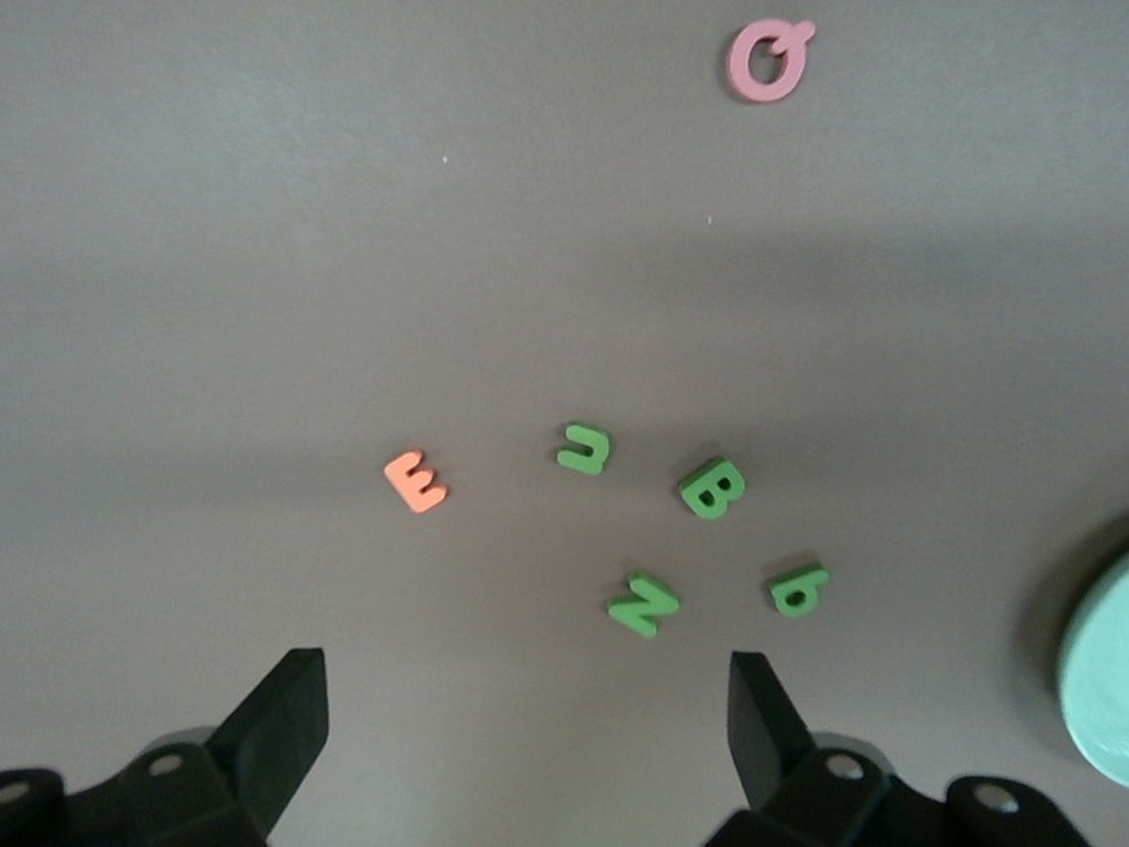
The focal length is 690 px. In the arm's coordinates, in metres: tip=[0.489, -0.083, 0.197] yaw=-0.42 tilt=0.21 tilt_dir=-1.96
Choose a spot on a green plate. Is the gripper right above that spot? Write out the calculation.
Green plate: at (1096, 644)
Where the gripper would land: (547, 433)
Error right in the image: about 0.321 m
Error up in the image: about -0.138 m
Image right, in the arm's axes = (cos(yaw), sin(yaw)) = (cos(-0.42), sin(-0.42)) = (0.913, -0.408)
Image up, in the arm's axes = (-sin(yaw), cos(yaw)) = (0.408, 0.913)
Move = error right * image right + error up * image up = 0.321 * (0.913, -0.408) + (-0.138) * (0.408, 0.913) = (0.237, -0.257) m
New position = tip + move = (0.489, -0.083) + (0.237, -0.257) = (0.726, -0.340) m
Distance to move = sqrt(0.237^2 + (-0.257)^2) = 0.350 m
Lined up (within 0.02 m)? 0.350 >= 0.02, so no
